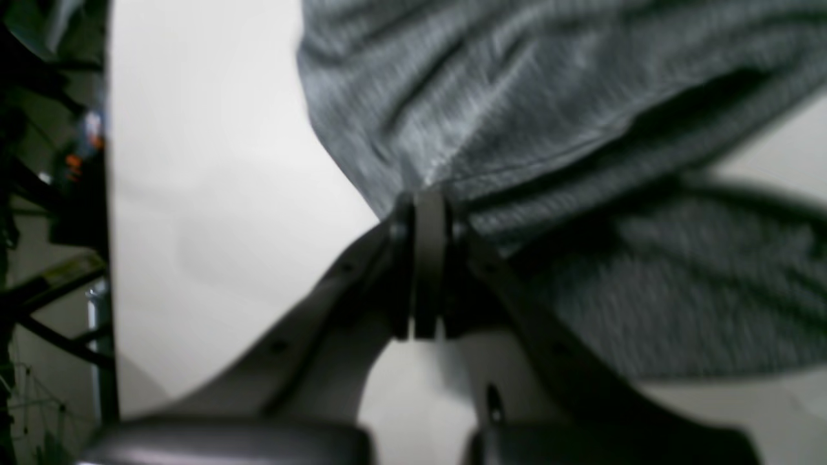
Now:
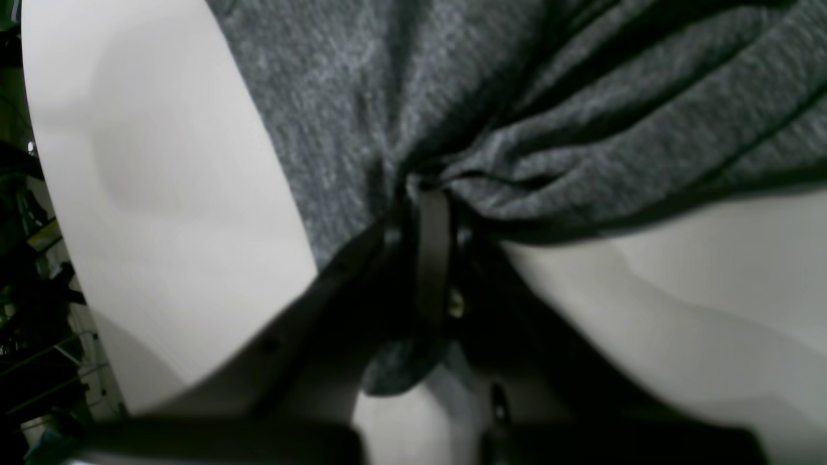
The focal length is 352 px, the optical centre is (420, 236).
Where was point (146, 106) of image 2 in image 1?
[239, 211]
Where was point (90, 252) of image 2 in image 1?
[137, 303]
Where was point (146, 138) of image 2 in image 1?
[230, 232]
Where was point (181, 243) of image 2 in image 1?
[234, 312]
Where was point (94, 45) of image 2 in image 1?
[208, 161]
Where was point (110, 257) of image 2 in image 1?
[158, 311]
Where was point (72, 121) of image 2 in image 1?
[163, 202]
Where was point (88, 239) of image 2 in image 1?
[139, 292]
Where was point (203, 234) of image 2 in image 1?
[256, 309]
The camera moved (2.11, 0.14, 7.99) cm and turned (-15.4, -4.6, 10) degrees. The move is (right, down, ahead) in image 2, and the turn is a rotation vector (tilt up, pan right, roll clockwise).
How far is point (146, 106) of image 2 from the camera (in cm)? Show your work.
Match in image 1: (239, 211)
Lens distortion: small
Without the rotation = (239, 211) rotated by (15.4, 4.6, -10) degrees = (257, 146)
Shift in x = 257 − 146 = 111 px
Pixels from centre = 257 − 420 = -163 px
Depth = (focal length × move right − pixels from centre × move ahead) / shift = (352 × 2.11 − (-163) × 7.99) / 111 = (742.72 − (-1302.37)) / 111 = 2045.09 / 111 = 18.4 cm
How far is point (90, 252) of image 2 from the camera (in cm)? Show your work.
Match in image 1: (137, 303)
Lens distortion: small
Without the rotation = (137, 303) rotated by (15.4, 4.6, -10) degrees = (195, 249)
Shift in x = 195 − 90 = 105 px
Pixels from centre = 195 − 420 = -225 px
Depth = (focal length × move right − pixels from centre × move ahead) / shift = (352 × 2.11 − (-225) × 7.99) / 105 = (742.72 − (-1797.75)) / 105 = 2540.47 / 105 = 24.2 cm
